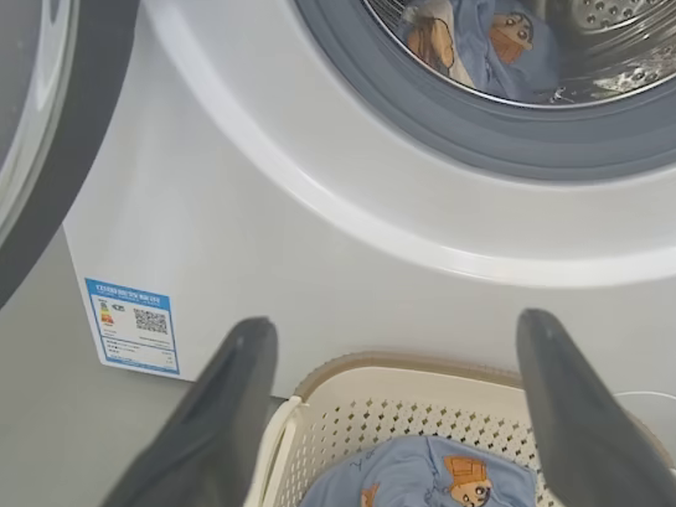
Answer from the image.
distance camera the point at (52, 401) -> 0.563 m
How far away from the viewer does the point at (386, 224) sit? -> 0.418 m
Roughly how far is the point at (635, 197) from the point at (163, 77) in the actual scene? -> 0.300 m
Could you estimate how far the point at (635, 197) is from the camera? -> 0.373 m
ok so the point at (101, 277) and the point at (455, 248), which one is further away from the camera in this shot -> the point at (101, 277)
Looking at this photo, what's the depth of the point at (493, 167)? -> 0.378 m
